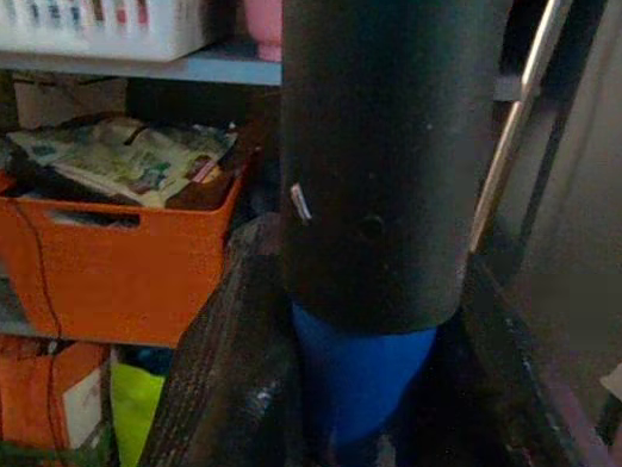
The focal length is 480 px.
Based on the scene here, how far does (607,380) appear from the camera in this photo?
1.282 ft

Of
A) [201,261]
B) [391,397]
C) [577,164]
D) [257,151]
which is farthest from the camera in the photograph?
[257,151]

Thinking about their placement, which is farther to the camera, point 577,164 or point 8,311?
point 8,311

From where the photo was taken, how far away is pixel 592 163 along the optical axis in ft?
1.446

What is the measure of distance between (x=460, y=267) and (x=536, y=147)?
1.653 feet

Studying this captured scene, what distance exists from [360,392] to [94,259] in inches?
20.99

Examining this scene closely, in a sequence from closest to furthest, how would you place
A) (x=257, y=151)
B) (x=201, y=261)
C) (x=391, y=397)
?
1. (x=391, y=397)
2. (x=201, y=261)
3. (x=257, y=151)

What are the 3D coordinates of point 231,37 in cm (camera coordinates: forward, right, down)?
(56.6, -9.5, -23.5)

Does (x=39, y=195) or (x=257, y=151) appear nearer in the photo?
(x=39, y=195)

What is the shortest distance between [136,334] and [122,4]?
38.6 cm

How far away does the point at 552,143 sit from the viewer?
494mm

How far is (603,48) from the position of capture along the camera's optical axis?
429mm

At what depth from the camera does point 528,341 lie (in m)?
0.062

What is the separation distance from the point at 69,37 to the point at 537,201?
486mm

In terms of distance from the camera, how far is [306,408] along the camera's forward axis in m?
0.067

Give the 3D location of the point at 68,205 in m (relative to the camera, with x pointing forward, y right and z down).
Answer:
(0.496, -0.252, -0.029)

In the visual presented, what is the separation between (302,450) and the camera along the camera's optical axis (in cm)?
6.7

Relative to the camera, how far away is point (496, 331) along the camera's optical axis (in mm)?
62

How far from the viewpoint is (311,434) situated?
69 millimetres

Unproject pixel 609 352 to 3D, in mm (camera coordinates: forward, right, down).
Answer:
(407, 246, 98)

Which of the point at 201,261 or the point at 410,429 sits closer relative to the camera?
the point at 410,429

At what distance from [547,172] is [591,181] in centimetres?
6.5

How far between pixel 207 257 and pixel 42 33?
264 mm
